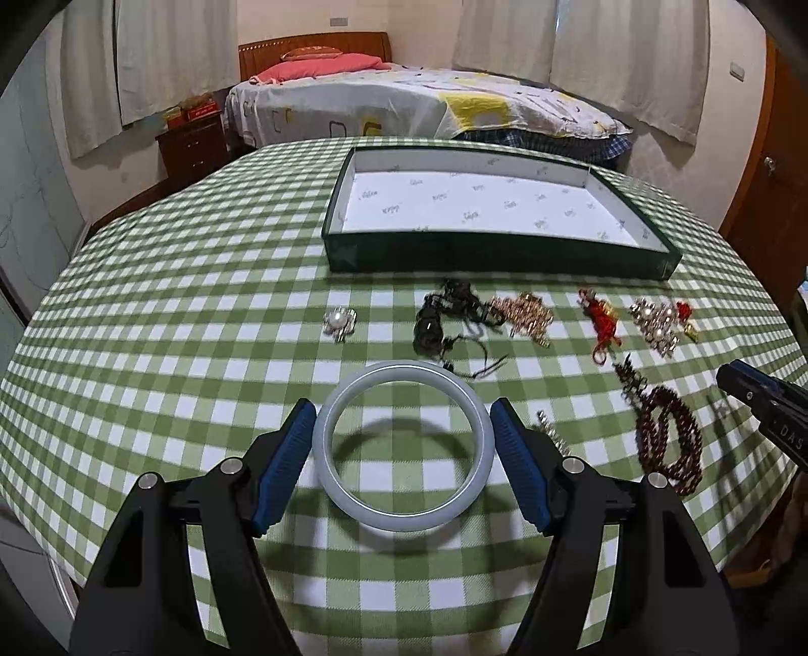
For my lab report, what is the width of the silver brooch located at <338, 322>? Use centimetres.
2.0
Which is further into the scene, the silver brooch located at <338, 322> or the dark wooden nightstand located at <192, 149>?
dark wooden nightstand
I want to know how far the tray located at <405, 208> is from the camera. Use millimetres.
284
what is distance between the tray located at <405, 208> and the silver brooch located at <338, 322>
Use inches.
6.0
